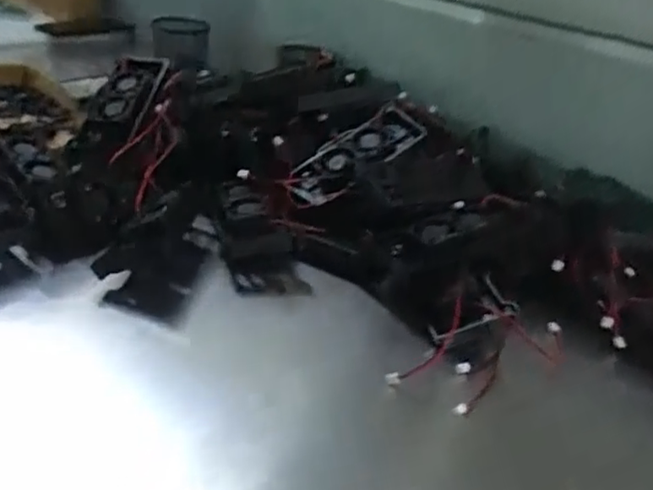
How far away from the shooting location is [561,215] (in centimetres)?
59.9

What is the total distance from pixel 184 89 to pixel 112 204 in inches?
5.67

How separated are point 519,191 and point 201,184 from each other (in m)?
0.314

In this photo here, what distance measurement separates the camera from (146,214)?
1.895ft

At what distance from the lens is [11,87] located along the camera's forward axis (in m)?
0.887

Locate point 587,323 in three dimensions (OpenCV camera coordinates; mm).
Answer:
(225, 67, 547)

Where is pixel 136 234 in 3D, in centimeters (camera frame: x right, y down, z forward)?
(-16.9, -0.9, 56.2)

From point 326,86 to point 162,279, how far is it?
0.978ft

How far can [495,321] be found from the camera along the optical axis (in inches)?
19.91

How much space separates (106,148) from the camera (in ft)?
2.088

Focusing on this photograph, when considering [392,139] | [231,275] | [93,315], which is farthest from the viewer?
[392,139]

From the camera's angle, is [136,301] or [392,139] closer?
[136,301]

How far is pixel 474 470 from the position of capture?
0.571 meters

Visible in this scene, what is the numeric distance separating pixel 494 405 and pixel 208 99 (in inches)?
16.33

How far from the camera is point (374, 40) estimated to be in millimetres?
1048

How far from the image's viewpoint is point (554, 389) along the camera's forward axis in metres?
0.535

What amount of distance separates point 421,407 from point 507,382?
0.084 meters

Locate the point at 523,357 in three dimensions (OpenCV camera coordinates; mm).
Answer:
(169, 97, 544)

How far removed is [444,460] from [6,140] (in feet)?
1.713

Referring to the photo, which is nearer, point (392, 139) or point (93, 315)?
point (93, 315)

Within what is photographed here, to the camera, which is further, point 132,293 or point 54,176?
point 54,176

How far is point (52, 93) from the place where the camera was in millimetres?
872

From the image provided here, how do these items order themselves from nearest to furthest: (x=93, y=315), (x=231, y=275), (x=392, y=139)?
(x=93, y=315)
(x=231, y=275)
(x=392, y=139)
